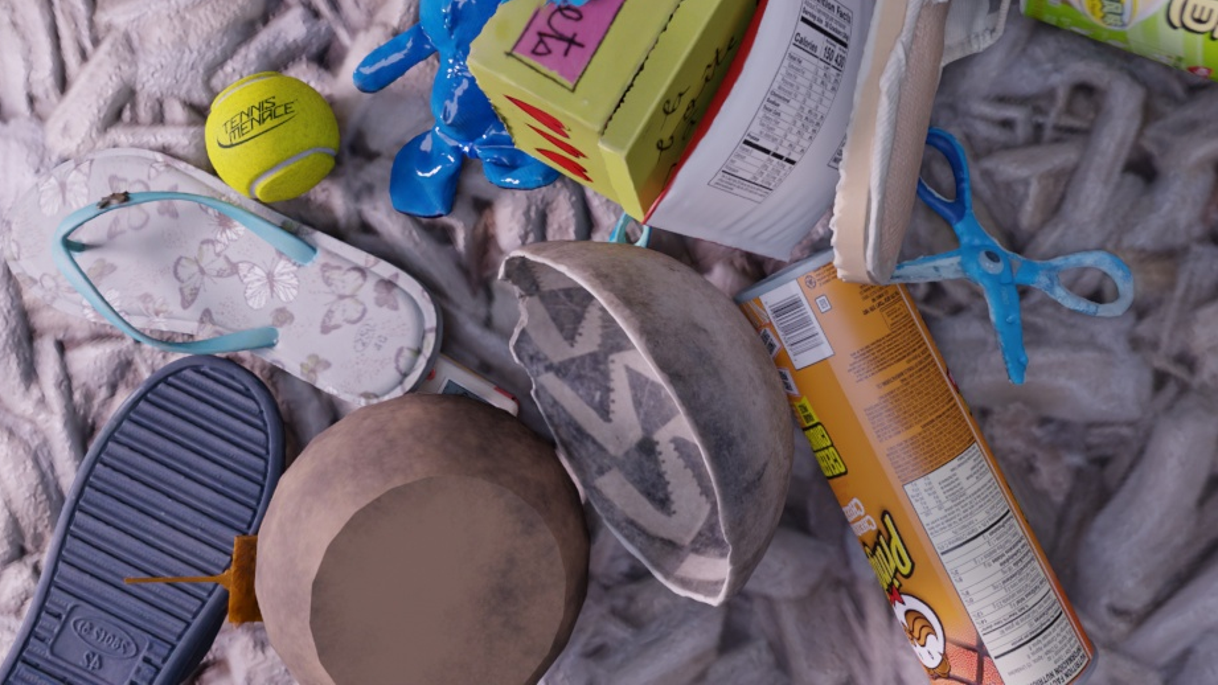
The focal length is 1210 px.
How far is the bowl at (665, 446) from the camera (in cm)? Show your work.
Opposite edges: (547, 241), (727, 600)
Real size ≈ 18.3 cm
Size in the image = √((727 - 547)² + (600 - 241)²) = 402 px
Distance = focal length × real size / size in the image = 1210 × 18.3 / 402 = 55.1 cm
